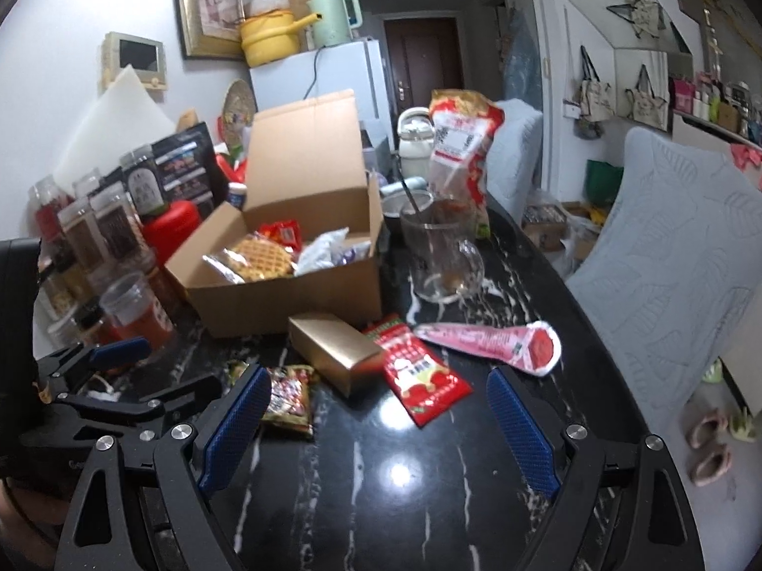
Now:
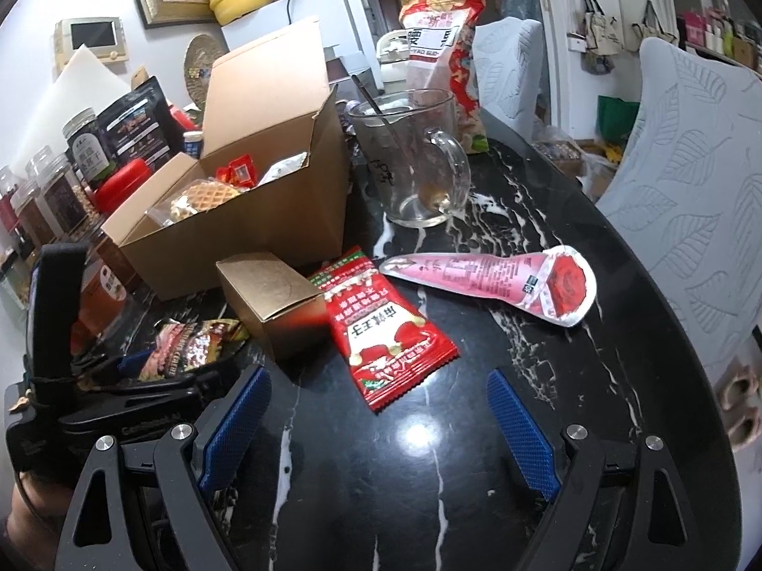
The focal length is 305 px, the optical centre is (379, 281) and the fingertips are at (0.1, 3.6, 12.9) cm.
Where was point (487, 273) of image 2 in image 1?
[489, 340]
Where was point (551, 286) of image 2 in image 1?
[530, 350]
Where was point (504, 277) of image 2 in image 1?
[500, 343]
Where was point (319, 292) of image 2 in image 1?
[380, 349]
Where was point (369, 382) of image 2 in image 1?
[415, 408]
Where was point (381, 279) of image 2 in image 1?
[417, 341]
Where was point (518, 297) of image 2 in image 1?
[509, 357]
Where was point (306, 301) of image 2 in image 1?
[374, 355]
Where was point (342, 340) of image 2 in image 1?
[394, 380]
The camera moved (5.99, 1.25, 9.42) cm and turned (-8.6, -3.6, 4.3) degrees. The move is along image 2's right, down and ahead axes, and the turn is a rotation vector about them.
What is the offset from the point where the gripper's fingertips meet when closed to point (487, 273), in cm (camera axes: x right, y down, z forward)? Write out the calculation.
Same point in image 1: (489, 340)
Lens distortion: too large to triangulate
Depth ≈ 19.7 cm
Right of the camera ≈ 7.3 cm
Down from the camera ≈ -0.5 cm
From the fingertips = (right, down, depth) - fingertips = (7.3, -0.5, 19.7) - (0.1, 3.6, 12.9) = (7.2, -4.1, 6.8) cm
Between the fingers? no
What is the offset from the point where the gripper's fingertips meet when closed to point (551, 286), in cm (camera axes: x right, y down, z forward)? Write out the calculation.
Same point in image 1: (530, 350)
Lens distortion: too large to triangulate
Depth ≈ 17.7 cm
Right of the camera ≈ 11.2 cm
Down from the camera ≈ 0.3 cm
From the fingertips = (right, down, depth) - fingertips = (11.2, 0.3, 17.7) - (0.1, 3.6, 12.9) = (11.1, -3.3, 4.8) cm
Between the fingers? no
